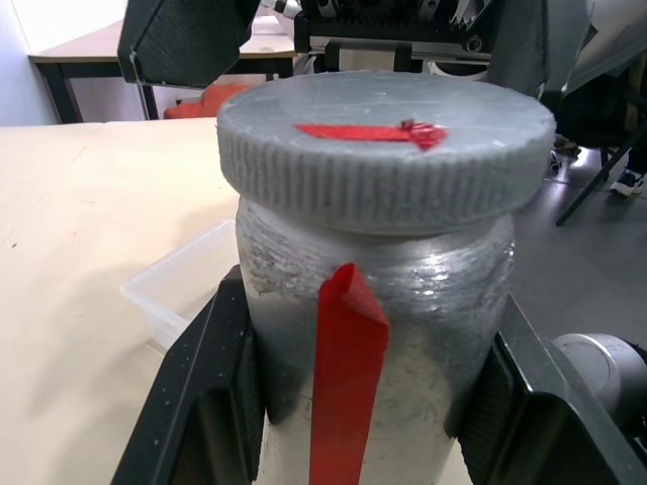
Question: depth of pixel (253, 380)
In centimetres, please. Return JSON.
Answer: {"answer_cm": 6.7}

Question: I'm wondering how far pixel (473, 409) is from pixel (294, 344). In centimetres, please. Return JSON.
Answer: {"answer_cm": 3.5}

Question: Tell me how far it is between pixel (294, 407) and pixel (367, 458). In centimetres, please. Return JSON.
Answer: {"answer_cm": 1.5}

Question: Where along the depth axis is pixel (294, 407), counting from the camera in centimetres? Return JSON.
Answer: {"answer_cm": 6.7}

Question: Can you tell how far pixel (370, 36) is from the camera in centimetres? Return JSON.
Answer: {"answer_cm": 12.0}

